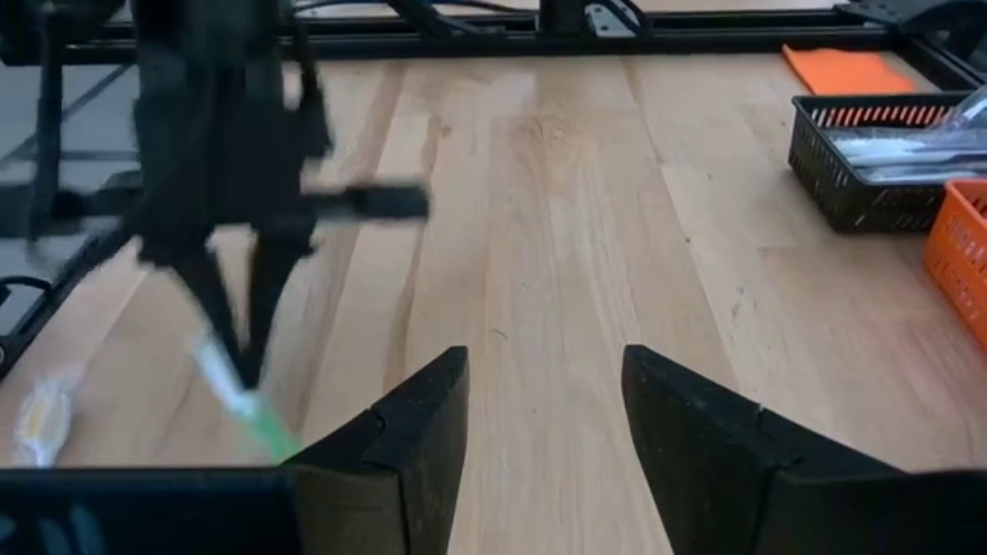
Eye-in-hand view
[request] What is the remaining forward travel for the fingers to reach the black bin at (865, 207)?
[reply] 23.1 centimetres
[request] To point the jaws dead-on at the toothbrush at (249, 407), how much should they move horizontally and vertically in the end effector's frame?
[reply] left 14.2 centimetres and down 10.1 centimetres
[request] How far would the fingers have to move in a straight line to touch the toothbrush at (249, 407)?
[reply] 21.6 centimetres
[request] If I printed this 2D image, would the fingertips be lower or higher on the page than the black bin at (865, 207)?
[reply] lower
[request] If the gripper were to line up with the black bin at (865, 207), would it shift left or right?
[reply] right
